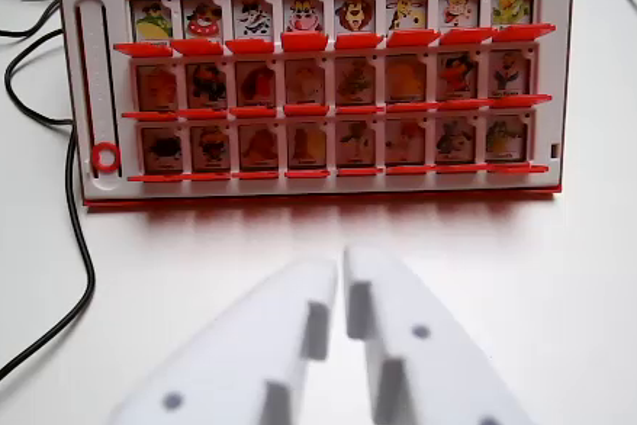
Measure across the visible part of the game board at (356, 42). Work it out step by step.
True span ≈ 30.3 cm
Edges: (66, 42), (568, 42)
Span in the image = 568 - 66 = 502 px
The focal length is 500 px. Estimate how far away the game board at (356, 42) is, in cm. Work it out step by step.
Depth = focal length · true span / span in the image = 500 · 30.3 / 502 = 30.2 cm
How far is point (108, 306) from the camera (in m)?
0.294
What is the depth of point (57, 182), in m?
0.353
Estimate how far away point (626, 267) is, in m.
0.289
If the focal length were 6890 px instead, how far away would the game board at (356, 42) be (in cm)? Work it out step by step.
Depth = focal length · true span / span in the image = 6890 · 30.3 / 502 = 415.9 cm
